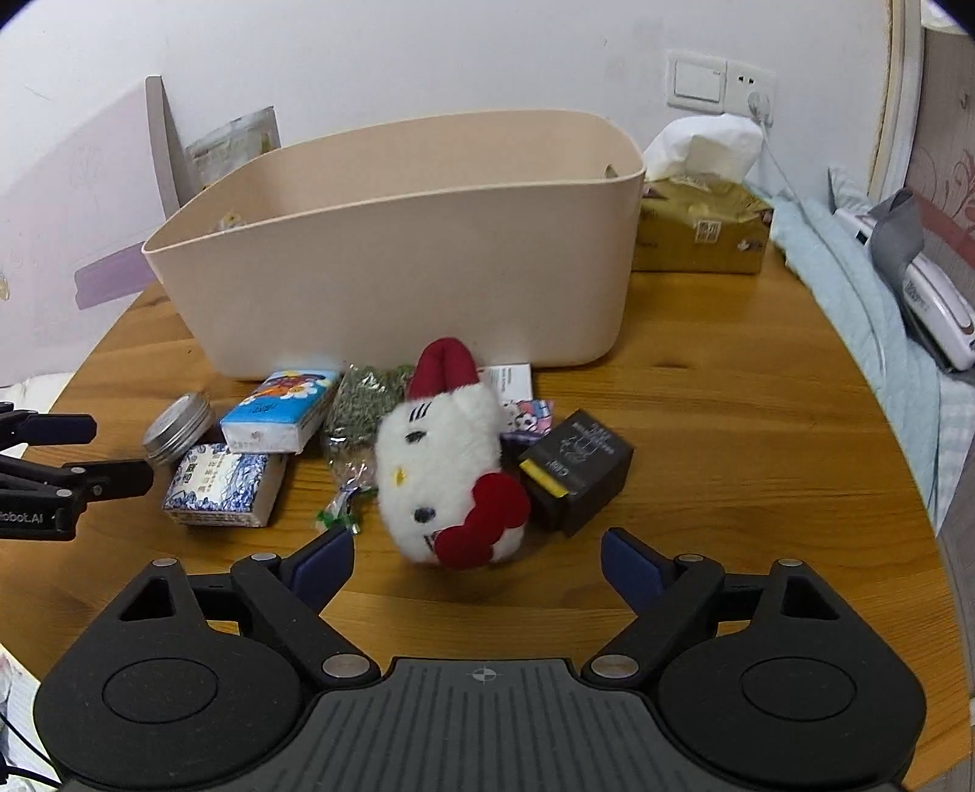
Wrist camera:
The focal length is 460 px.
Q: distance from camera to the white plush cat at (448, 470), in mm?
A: 162 millimetres
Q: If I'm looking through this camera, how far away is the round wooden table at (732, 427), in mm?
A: 222 millimetres
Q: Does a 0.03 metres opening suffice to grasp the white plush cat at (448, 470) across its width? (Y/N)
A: N
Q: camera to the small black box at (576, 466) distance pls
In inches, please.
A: 7.1 inches
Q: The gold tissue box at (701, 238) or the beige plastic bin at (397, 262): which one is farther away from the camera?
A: the gold tissue box
